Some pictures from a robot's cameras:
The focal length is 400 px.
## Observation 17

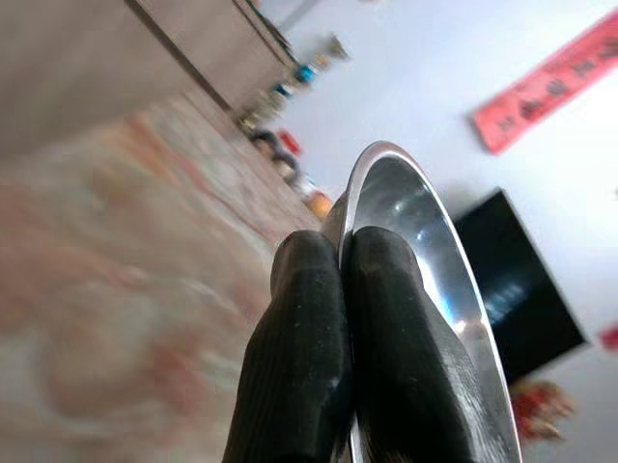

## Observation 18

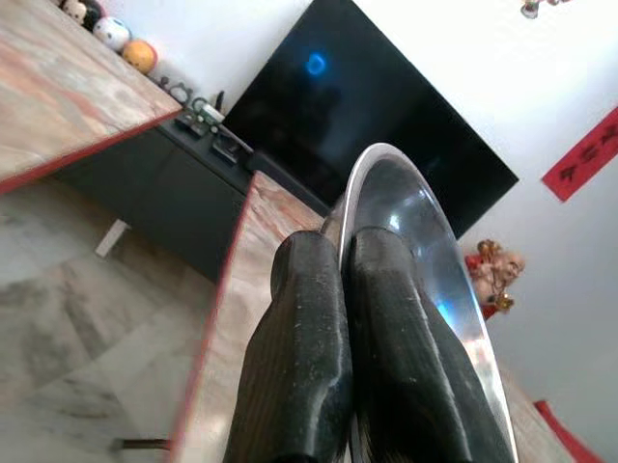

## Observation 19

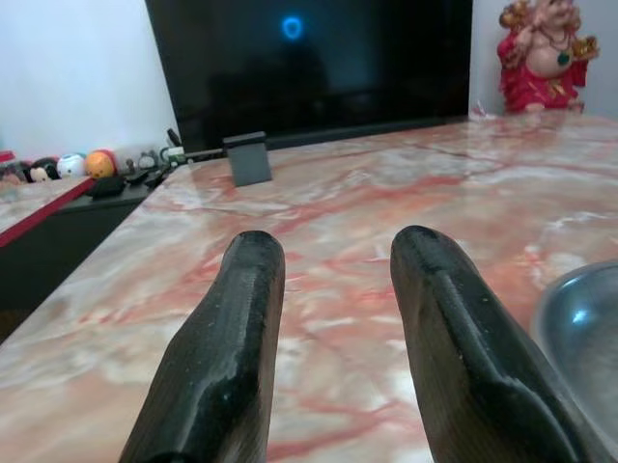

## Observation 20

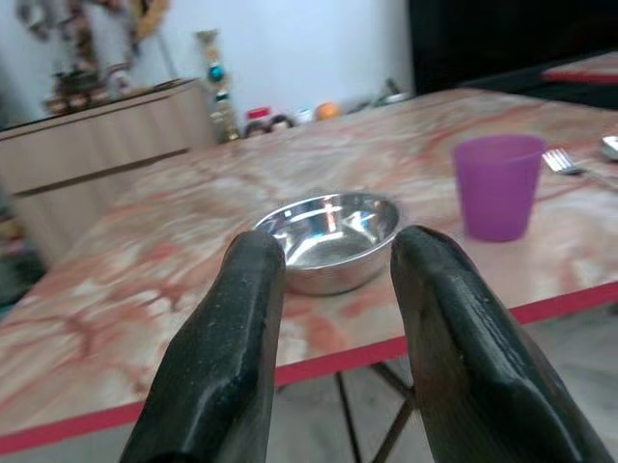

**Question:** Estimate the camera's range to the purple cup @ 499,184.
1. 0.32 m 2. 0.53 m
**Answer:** 1.

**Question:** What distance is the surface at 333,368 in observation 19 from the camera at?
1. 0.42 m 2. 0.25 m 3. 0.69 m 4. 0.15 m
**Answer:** 2.

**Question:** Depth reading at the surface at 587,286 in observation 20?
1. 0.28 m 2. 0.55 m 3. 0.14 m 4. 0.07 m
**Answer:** 1.

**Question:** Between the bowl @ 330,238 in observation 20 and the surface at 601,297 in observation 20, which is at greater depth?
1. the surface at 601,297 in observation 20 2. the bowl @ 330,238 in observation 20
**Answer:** 2.

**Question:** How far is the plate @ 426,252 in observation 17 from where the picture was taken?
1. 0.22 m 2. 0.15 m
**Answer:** 1.

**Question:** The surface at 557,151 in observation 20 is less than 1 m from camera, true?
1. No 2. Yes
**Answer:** 2.

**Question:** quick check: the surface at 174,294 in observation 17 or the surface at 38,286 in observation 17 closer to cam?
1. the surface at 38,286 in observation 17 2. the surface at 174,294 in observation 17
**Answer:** 1.

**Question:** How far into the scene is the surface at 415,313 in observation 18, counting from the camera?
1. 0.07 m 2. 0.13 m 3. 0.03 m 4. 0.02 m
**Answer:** 1.

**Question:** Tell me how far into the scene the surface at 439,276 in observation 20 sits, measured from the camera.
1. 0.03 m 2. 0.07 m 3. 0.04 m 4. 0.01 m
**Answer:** 2.

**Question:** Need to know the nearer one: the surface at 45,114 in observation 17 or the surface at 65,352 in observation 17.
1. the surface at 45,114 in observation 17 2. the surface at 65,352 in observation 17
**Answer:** 2.

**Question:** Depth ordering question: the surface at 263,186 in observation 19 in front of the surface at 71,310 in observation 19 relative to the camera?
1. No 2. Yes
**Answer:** 1.

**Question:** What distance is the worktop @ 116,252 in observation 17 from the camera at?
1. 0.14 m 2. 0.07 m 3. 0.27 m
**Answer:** 3.

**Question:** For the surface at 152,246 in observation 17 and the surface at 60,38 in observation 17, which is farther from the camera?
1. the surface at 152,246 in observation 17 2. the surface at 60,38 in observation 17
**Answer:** 2.

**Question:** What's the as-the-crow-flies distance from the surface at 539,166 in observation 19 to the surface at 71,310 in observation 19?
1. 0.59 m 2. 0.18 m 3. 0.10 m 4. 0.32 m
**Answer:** 1.

